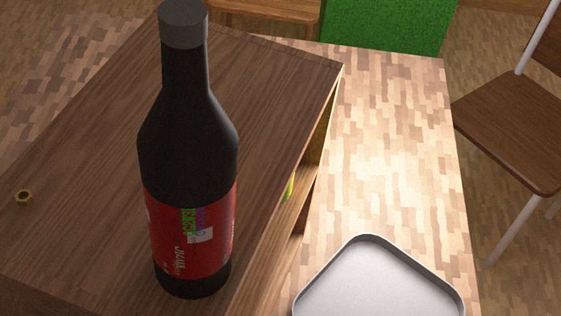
Question: Distance of the bottle at (188, 162) from the lens?
[A] 40cm
[B] 63cm
Answer: A

Question: Give me the range from the camera to the nut at (22, 194).
[A] 90cm
[B] 60cm
Answer: B

Question: delta depth the spot at pixel (437, 95) vs the spot at pixel (193, 103)?
[A] 105cm
[B] 23cm
[C] 49cm
[D] 11cm
Answer: A

